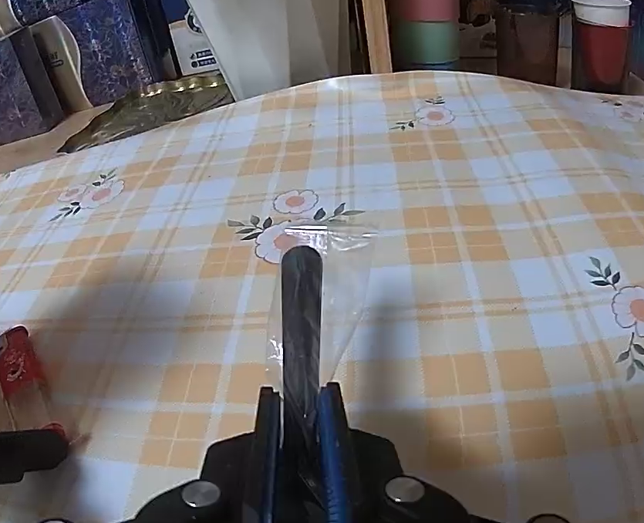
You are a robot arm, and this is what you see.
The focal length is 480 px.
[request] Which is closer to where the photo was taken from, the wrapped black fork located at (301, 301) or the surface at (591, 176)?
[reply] The wrapped black fork located at (301, 301) is in front.
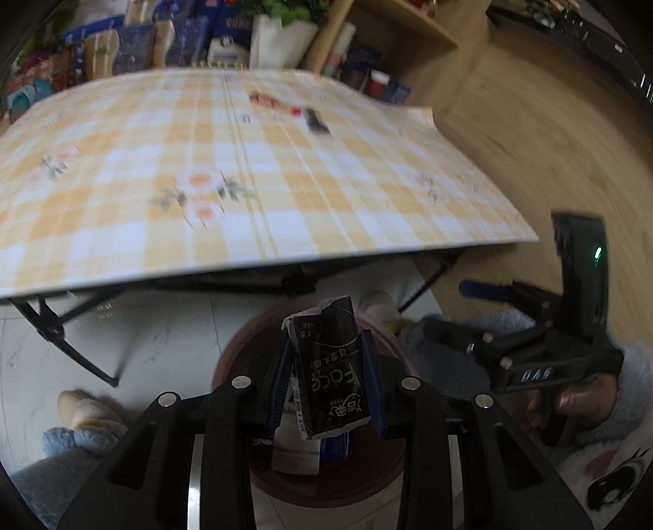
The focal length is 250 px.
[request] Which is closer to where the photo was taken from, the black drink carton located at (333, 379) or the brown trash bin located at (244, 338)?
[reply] The black drink carton is in front.
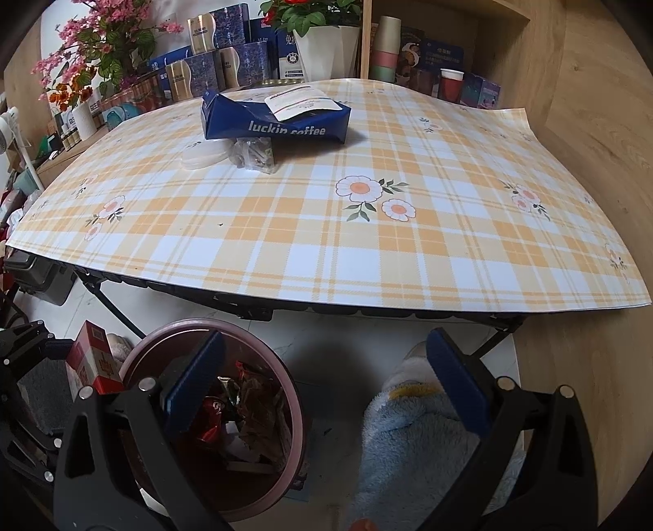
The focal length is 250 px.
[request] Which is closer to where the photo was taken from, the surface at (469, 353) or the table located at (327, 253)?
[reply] The table located at (327, 253) is in front.
